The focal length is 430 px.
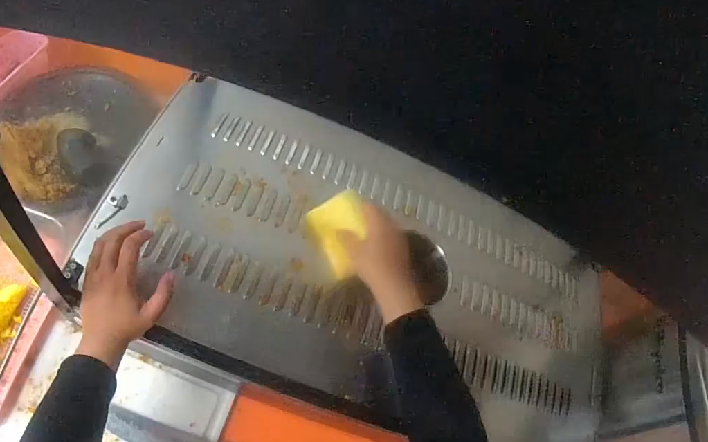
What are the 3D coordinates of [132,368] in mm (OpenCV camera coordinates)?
(-302, 203, 505)

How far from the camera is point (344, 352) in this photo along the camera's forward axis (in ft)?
1.687

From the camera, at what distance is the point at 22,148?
0.557 metres

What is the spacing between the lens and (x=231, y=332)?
47.4cm

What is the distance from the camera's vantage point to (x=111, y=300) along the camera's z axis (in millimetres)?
376

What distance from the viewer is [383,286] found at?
0.513m

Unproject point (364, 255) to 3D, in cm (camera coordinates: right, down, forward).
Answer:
(1.3, 4.3, 52.9)

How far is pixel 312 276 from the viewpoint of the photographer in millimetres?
551

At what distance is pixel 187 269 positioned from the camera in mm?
492

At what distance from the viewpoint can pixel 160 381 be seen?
51.3 centimetres

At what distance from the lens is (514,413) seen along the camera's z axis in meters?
0.562

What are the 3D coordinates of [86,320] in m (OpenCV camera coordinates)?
(-0.275, 0.101, 0.371)
